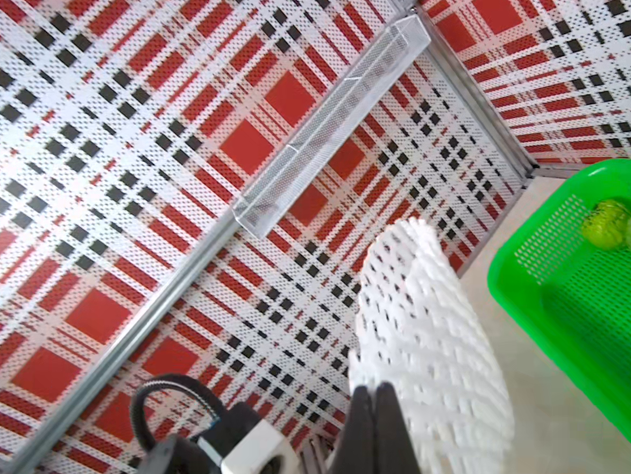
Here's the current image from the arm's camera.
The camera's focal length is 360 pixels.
Prompt: What's the length of the vector from the spot at x=109, y=473 to the spot at x=44, y=113?
(A) 58.5 cm
(B) 35.4 cm
Response: A

Prompt: What distance is the spot at x=44, y=113 from the camera at?
(A) 117.0 cm
(B) 445.3 cm
(C) 60.0 cm
(D) 228.3 cm
Response: C

Prompt: How much distance lies between the spot at x=135, y=94 and the spot at x=425, y=83, point to point?
(A) 14.1 cm
(B) 27.7 cm
(C) 54.2 cm
Response: C

Prompt: what is distance between the spot at x=377, y=95 and the spot at x=162, y=167
(A) 38.3 cm
(B) 17.6 cm
(C) 8.1 cm
Response: A

Prompt: Range to the spot at x=377, y=95?
(A) 96.0 cm
(B) 36.3 cm
(C) 156.3 cm
(D) 59.0 cm
Response: D

Prompt: When you look at this photo, can you tell me which of the two, the spot at x=109, y=473 or the spot at x=135, y=94, is positioned farther away from the camera that took it?
(A) the spot at x=109, y=473
(B) the spot at x=135, y=94
Response: A

Prompt: Depth of the spot at x=220, y=465 from the viewer?
(A) 33.5 cm
(B) 20.9 cm
(C) 53.7 cm
Response: B

Prompt: Quick one: depth of the spot at x=425, y=83?
(A) 72.6 cm
(B) 44.2 cm
(C) 16.4 cm
(D) 27.0 cm
Response: A

